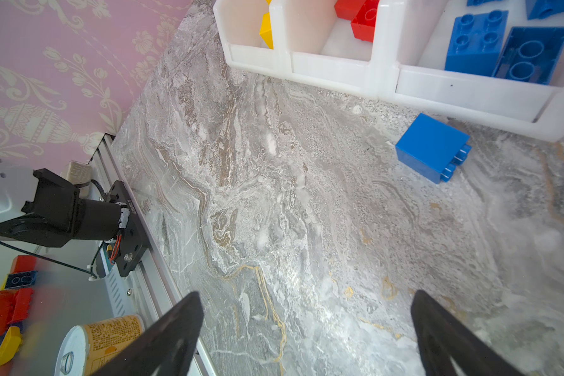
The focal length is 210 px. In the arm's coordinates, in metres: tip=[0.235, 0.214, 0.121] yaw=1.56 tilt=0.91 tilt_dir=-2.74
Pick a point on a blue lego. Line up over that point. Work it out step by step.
Blue lego: pixel (432, 147)
Spot straight below the gripper: (360, 282)
Offset right in the picture ≈ 0.069 m
Offset up in the picture ≈ 0.091 m
Picture right, in the arm's axes = (cos(yaw), sin(yaw)) = (cos(1.56), sin(1.56)) = (0.011, 1.000)
Picture up, in the arm's axes = (-sin(yaw), cos(yaw)) = (-1.000, 0.011)
Move = offset right × picture right + offset up × picture up = 0.069 × (0.011, 1.000) + 0.091 × (-1.000, 0.011) = (-0.090, 0.070) m
Goal = tip + move = (0.235, 0.214) + (-0.090, 0.070) = (0.145, 0.284) m
Length of the move = √((-0.090)² + 0.070²) = 0.114 m
Lined up before moving (within 0.02 m)? 0.114 ≥ 0.02, so no
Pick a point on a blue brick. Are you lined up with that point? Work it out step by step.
Blue brick: pixel (478, 30)
Spot straight below the gripper: (360, 282)
Offset right in the picture ≈ 0.111 m
Offset up in the picture ≈ 0.164 m
Picture right, in the arm's axes = (cos(yaw), sin(yaw)) = (cos(1.56), sin(1.56)) = (0.011, 1.000)
Picture up, in the arm's axes = (-sin(yaw), cos(yaw)) = (-1.000, 0.011)
Move = offset right × picture right + offset up × picture up = 0.111 × (0.011, 1.000) + 0.164 × (-1.000, 0.011) = (-0.163, 0.113) m
Goal = tip + move = (0.235, 0.214) + (-0.163, 0.113) = (0.072, 0.327) m
Length of the move = √((-0.163)² + 0.113²) = 0.198 m
Lined up (within 0.02 m)? 0.198 ≥ 0.02, so no
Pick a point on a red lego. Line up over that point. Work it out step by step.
Red lego: pixel (363, 24)
Spot straight below the gripper: (360, 282)
Offset right in the picture ≈ 0.031 m
Offset up in the picture ≈ 0.245 m
Picture right, in the arm's axes = (cos(yaw), sin(yaw)) = (cos(1.56), sin(1.56)) = (0.011, 1.000)
Picture up, in the arm's axes = (-sin(yaw), cos(yaw)) = (-1.000, 0.011)
Move = offset right × picture right + offset up × picture up = 0.031 × (0.011, 1.000) + 0.245 × (-1.000, 0.011) = (-0.245, 0.034) m
Goal = tip + move = (0.235, 0.214) + (-0.245, 0.034) = (-0.010, 0.248) m
Length of the move = √((-0.245)² + 0.034²) = 0.247 m
Lined up before moving (within 0.02 m)? 0.247 ≥ 0.02, so no
